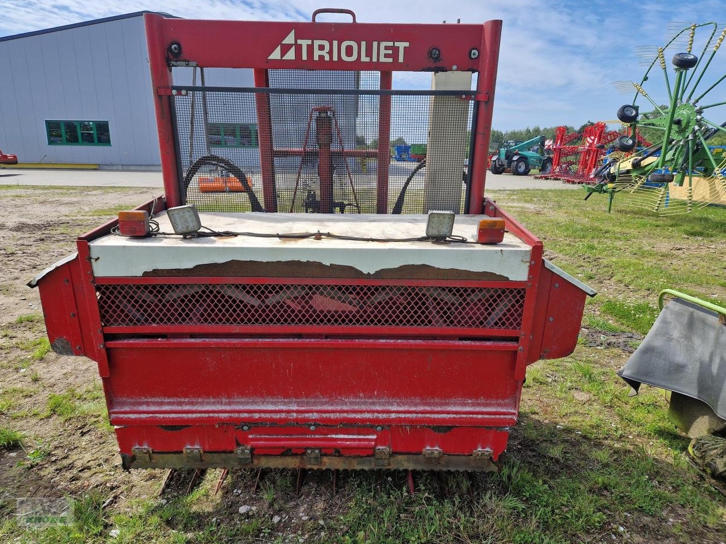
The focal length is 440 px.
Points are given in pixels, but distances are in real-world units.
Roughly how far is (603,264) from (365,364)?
587 centimetres

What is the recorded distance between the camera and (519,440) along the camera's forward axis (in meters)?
2.93

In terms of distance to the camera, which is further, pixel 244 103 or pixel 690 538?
pixel 244 103

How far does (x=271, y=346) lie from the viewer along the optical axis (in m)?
2.08

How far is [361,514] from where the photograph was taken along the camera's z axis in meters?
2.28

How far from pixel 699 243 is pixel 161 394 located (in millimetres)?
9440

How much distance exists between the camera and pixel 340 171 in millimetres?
3053

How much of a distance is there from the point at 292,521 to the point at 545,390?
2261mm

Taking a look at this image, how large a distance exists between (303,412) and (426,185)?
1.71 metres

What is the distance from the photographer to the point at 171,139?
277cm

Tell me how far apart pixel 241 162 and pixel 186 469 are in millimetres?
1923

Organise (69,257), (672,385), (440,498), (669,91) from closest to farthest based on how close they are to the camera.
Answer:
1. (69,257)
2. (440,498)
3. (672,385)
4. (669,91)

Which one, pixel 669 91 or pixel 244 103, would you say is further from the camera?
pixel 669 91

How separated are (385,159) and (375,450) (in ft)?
6.02

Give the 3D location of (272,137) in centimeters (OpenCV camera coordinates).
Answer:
(-59, -88, 293)

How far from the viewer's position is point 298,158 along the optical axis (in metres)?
2.99

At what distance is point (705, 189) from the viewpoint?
12.4 metres

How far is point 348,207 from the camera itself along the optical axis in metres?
3.10

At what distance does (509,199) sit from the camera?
45.7 feet

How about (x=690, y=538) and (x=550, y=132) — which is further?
(x=550, y=132)

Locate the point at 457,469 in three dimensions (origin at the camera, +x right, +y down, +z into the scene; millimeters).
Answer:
(490, 1023, 2302)

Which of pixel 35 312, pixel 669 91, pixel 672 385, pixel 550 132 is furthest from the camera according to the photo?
pixel 550 132

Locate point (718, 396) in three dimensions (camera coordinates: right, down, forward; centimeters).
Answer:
(213, 74, 266)
